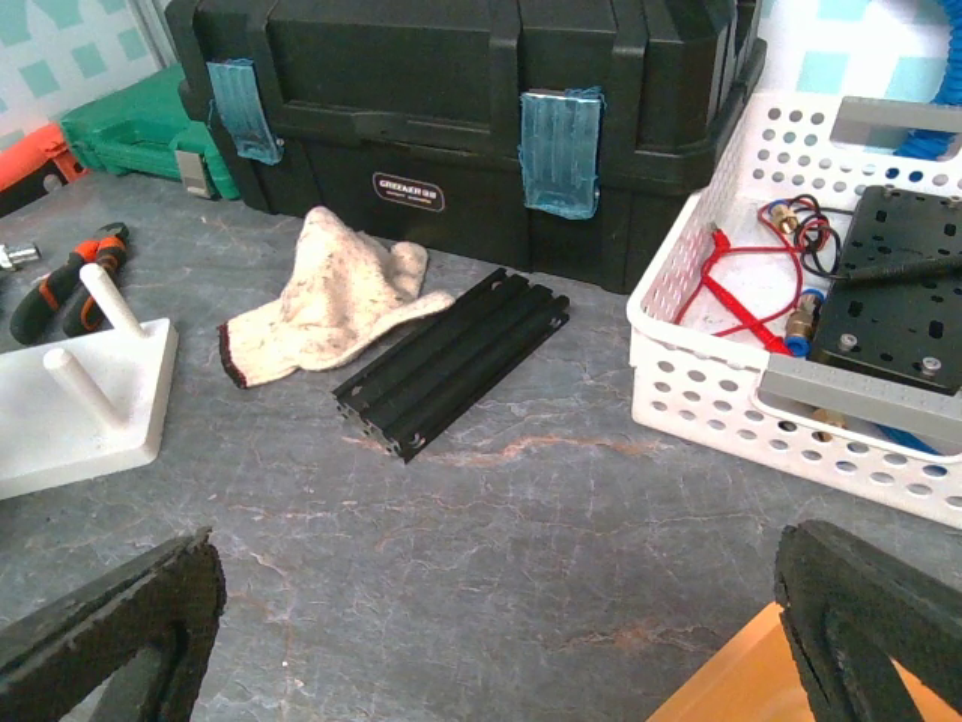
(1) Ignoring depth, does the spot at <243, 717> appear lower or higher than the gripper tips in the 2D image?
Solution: In the 2D image, the spot at <243, 717> appears lower than the gripper tips.
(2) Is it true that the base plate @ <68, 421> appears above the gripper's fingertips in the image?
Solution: Yes.
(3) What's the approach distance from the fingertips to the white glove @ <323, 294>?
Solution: The fingertips would come level with the white glove @ <323, 294> after a forward move of 278 millimetres.
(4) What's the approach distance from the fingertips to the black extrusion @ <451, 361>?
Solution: The fingertips would come level with the black extrusion @ <451, 361> after a forward move of 231 millimetres.
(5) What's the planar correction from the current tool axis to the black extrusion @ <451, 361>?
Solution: The in-plane displacement from the gripper axis to the black extrusion @ <451, 361> amounts to 20 millimetres to the left and 82 millimetres down.
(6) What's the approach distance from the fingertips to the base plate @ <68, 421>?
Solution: The fingertips would come level with the base plate @ <68, 421> after a forward move of 212 millimetres.
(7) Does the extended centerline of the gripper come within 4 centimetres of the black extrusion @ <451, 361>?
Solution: No
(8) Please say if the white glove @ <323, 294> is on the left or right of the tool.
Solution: To grasp the white glove @ <323, 294>, the jaws have to slide left.
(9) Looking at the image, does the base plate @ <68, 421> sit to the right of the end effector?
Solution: No
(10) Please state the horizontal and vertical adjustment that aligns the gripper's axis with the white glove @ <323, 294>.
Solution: The sideways and vertical offset from the gripper's axis to the white glove @ <323, 294> is 104 millimetres to the left and 58 millimetres down.
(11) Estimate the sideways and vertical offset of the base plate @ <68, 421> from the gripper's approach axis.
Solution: Aligning the claw with the base plate @ <68, 421> in the gripper's own frame takes 246 millimetres to the left and 114 millimetres down.
